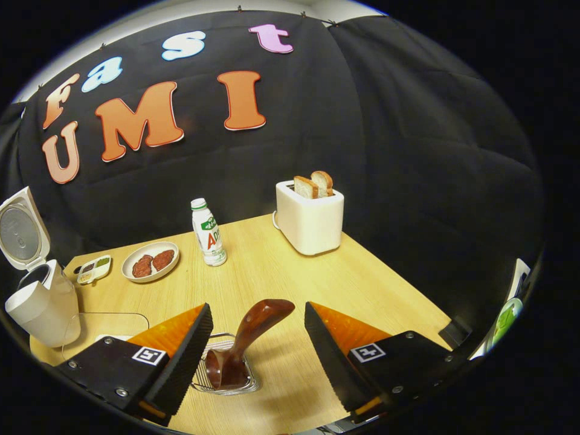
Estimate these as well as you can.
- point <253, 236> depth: 0.562 m
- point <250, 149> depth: 0.647 m
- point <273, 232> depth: 0.575 m
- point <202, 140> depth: 0.573 m
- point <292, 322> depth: 0.277 m
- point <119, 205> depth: 0.540 m
